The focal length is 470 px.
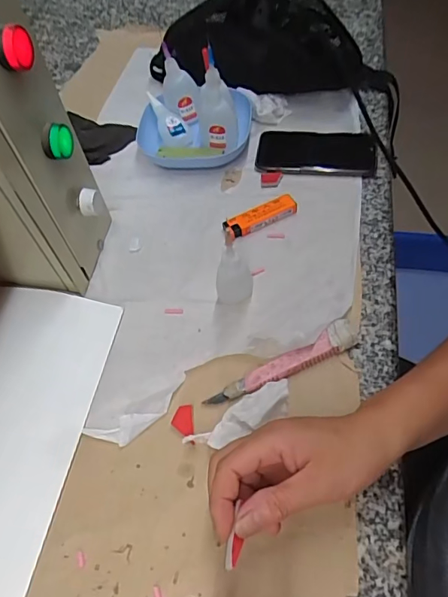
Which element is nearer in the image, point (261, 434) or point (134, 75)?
point (261, 434)

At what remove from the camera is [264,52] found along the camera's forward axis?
589 mm

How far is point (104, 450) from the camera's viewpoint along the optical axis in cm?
38.4

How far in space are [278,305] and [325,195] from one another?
0.157m

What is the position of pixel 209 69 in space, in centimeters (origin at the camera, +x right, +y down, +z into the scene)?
(-1.7, -26.7, 54.3)

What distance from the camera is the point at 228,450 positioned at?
0.325 meters

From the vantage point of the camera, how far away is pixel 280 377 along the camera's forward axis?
400mm

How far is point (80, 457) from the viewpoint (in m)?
0.383

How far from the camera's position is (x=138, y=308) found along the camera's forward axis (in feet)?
1.517

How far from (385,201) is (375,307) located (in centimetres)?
13.9

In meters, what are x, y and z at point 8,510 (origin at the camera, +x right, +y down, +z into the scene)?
(-0.168, 0.165, 0.363)

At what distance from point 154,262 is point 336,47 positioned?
0.388 metres

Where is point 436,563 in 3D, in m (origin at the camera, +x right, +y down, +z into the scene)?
(0.168, 0.210, 0.369)

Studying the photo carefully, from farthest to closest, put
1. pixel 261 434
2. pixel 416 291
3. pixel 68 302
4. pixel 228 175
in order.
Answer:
pixel 416 291 → pixel 228 175 → pixel 68 302 → pixel 261 434

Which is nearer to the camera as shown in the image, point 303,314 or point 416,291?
point 303,314

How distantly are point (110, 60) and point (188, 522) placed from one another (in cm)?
73.3

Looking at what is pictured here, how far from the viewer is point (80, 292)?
46.7 cm

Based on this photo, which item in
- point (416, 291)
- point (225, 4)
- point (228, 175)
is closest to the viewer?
point (228, 175)

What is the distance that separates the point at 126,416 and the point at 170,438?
0.041 m

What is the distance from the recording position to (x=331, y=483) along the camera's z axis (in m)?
0.299

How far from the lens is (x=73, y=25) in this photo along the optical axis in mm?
841

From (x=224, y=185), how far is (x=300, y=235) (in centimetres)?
11.9

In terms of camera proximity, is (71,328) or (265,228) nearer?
(71,328)
